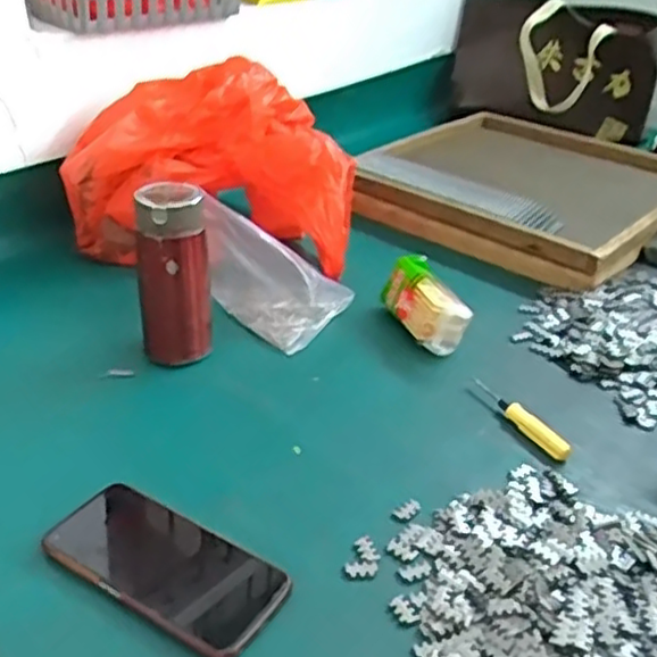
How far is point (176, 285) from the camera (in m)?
0.68
